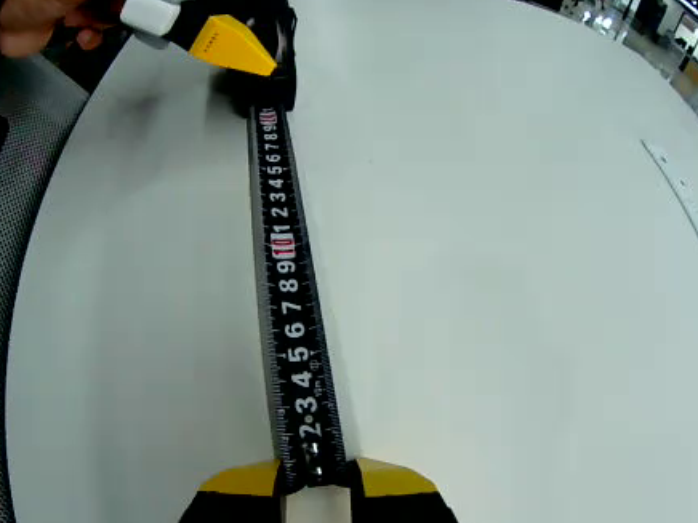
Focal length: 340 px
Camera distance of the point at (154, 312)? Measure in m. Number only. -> 0.145
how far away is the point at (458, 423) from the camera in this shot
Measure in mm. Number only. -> 129
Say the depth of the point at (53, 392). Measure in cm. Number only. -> 11.8
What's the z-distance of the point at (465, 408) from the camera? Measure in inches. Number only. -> 5.2
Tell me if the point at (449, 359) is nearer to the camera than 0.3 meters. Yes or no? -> Yes.
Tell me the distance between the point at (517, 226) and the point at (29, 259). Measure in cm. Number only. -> 31.6
